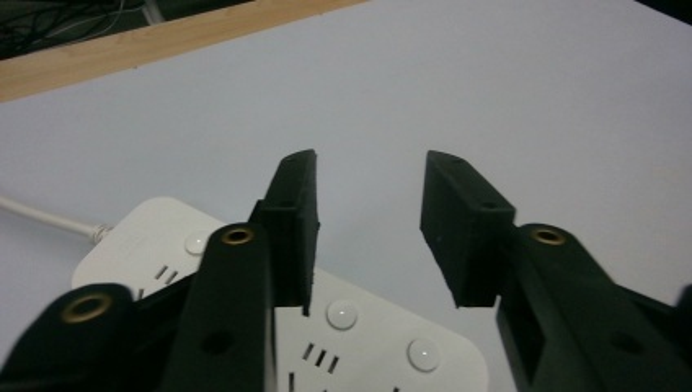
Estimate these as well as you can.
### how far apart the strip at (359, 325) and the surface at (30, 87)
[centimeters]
36.7 centimeters

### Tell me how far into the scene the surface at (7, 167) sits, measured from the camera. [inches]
9.8 inches

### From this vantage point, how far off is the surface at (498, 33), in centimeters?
40.9 centimeters

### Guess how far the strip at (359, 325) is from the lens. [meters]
0.170 meters

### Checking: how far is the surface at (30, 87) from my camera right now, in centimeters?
31.9 centimeters

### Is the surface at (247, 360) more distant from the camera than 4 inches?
no

